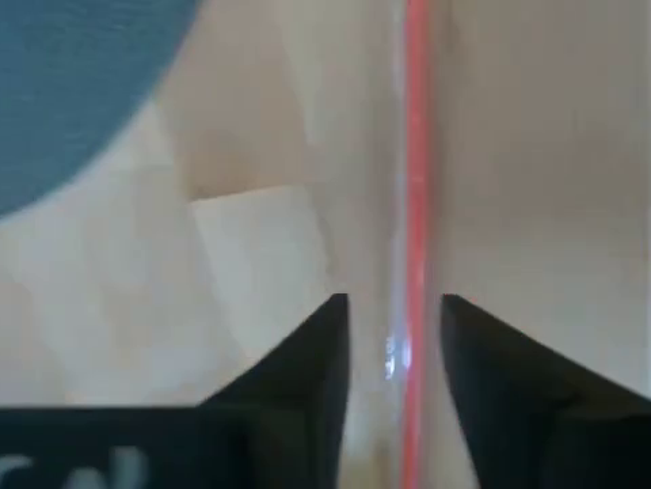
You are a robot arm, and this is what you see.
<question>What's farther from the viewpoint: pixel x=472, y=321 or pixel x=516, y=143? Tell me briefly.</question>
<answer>Between pixel x=472, y=321 and pixel x=516, y=143, the object deeper in the scene is pixel x=516, y=143.</answer>
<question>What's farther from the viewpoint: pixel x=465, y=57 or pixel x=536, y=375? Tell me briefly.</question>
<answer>Between pixel x=465, y=57 and pixel x=536, y=375, the object deeper in the scene is pixel x=465, y=57.</answer>
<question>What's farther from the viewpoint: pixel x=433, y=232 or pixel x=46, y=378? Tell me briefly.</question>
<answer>Between pixel x=433, y=232 and pixel x=46, y=378, the object deeper in the scene is pixel x=46, y=378.</answer>
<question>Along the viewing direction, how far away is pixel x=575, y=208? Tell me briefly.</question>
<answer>From the lens, pixel x=575, y=208 is about 4.4 inches away.</answer>
